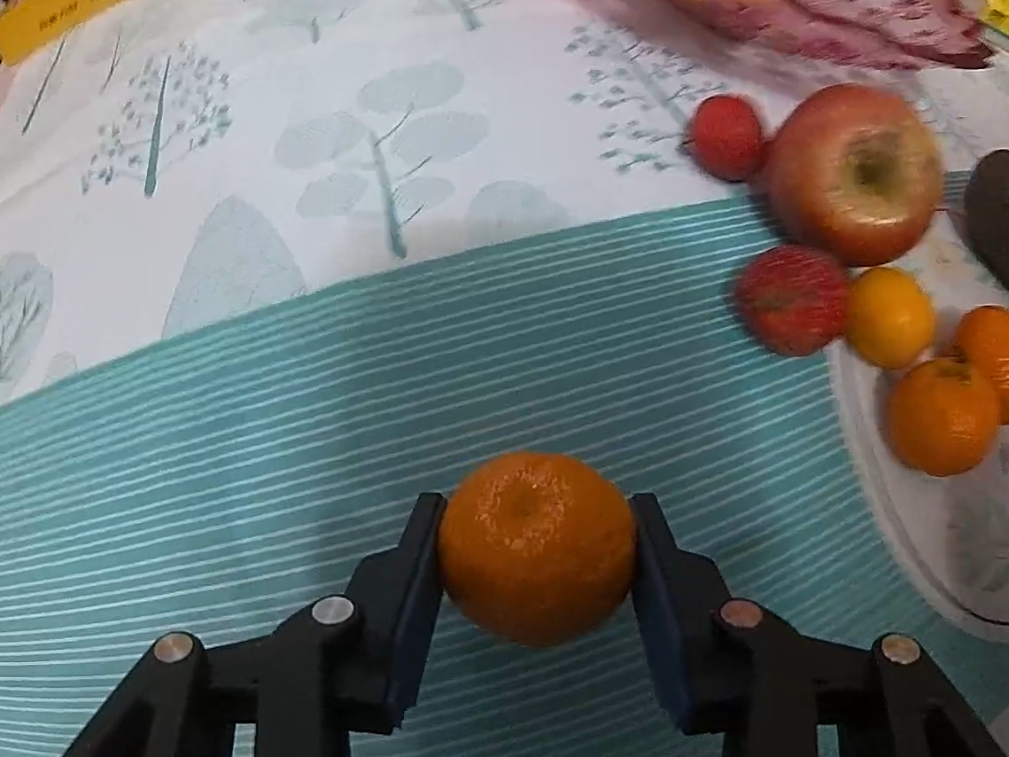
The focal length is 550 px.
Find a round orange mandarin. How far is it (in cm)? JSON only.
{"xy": [537, 548], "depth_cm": 9.5}
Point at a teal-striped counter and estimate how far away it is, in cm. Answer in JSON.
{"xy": [178, 481], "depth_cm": 13.9}
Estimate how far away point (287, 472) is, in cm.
14.3
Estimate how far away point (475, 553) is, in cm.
9.8
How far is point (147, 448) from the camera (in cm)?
14.1
